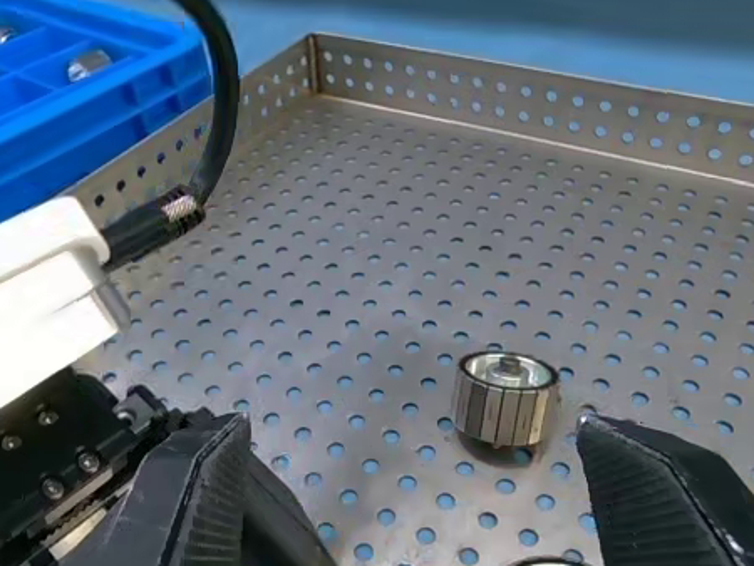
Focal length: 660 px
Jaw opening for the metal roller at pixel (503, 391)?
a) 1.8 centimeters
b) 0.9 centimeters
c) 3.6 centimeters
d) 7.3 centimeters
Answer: c
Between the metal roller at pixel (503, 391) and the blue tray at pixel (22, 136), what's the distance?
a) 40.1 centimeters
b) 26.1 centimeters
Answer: b
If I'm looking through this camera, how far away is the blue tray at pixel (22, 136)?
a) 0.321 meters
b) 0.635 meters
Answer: a
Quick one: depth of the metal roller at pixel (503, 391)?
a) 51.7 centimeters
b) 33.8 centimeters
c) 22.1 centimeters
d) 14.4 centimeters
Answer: c
